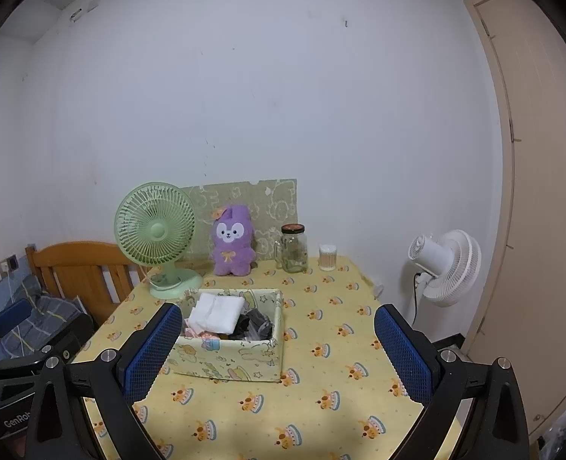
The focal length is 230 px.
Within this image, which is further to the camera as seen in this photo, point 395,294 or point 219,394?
point 395,294

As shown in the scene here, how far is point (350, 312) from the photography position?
0.494 metres

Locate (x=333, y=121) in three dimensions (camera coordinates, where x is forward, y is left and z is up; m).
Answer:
(0.711, -0.172, 0.365)

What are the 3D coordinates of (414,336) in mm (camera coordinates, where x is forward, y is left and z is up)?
(75, -53, -42)

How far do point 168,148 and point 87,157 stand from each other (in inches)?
15.93

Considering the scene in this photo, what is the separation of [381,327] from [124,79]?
1.039 metres

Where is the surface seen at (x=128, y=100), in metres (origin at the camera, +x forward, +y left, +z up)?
(0.626, 0.570, 0.494)

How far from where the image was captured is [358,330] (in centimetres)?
43.2

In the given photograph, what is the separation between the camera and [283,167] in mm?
745

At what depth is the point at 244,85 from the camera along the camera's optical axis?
661 millimetres

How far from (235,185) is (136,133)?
43.0cm

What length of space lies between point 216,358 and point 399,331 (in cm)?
30.6

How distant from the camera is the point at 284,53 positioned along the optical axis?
0.634 meters

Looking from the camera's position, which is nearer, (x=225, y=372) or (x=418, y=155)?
(x=225, y=372)

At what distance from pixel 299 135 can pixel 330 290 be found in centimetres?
49.2

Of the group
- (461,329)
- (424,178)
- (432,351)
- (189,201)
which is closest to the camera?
(432,351)

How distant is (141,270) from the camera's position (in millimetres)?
765

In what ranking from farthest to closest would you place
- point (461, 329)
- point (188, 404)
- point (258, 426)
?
point (461, 329), point (188, 404), point (258, 426)

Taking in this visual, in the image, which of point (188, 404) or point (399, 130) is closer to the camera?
point (188, 404)

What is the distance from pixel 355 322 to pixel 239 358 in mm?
273

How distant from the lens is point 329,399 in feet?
0.912

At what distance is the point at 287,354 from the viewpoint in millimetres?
385

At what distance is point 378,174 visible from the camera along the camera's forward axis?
2.513 feet
